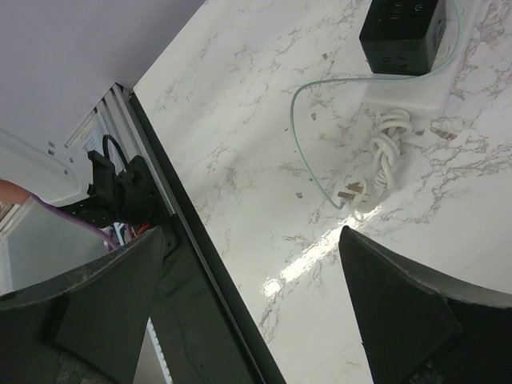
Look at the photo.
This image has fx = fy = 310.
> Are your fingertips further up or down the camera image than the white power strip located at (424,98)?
down
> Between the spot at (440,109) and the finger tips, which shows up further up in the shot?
the spot at (440,109)
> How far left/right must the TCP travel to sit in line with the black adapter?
13.4 cm to the right
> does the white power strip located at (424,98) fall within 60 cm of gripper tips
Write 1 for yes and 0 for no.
1
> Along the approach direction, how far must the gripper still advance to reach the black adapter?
approximately 20.3 cm
